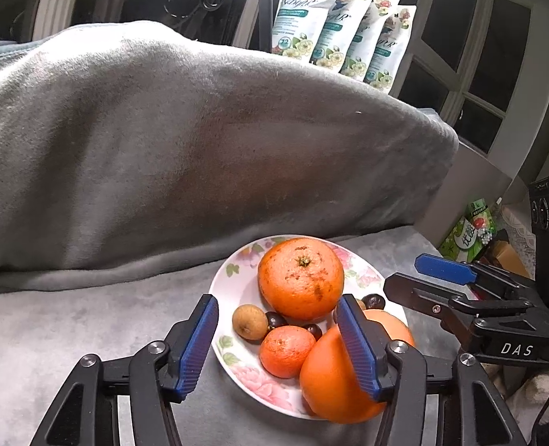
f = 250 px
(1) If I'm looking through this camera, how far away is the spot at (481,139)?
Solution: 127.2 centimetres
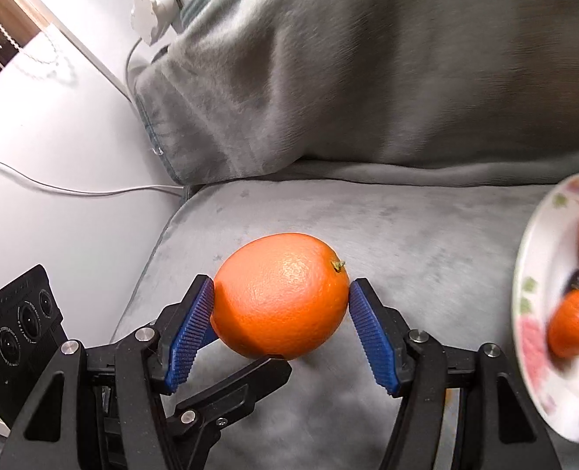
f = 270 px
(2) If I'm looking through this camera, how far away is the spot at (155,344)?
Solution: 7.3 centimetres
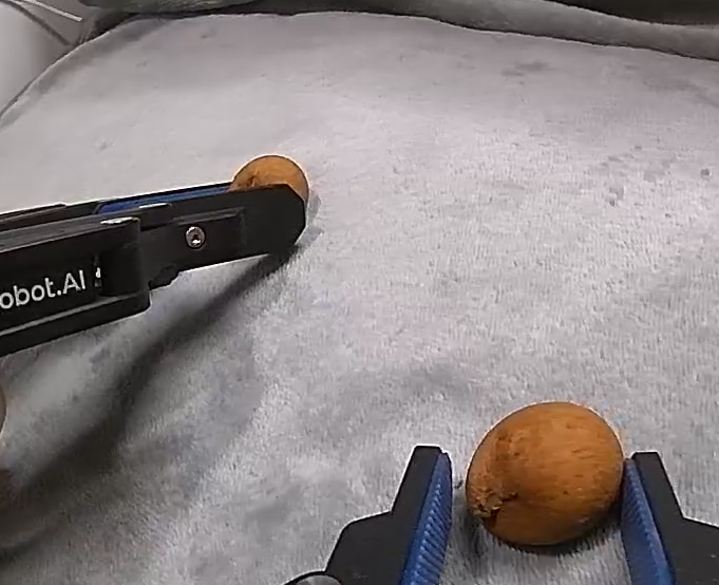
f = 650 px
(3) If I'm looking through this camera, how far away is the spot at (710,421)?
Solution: 11.7 centimetres
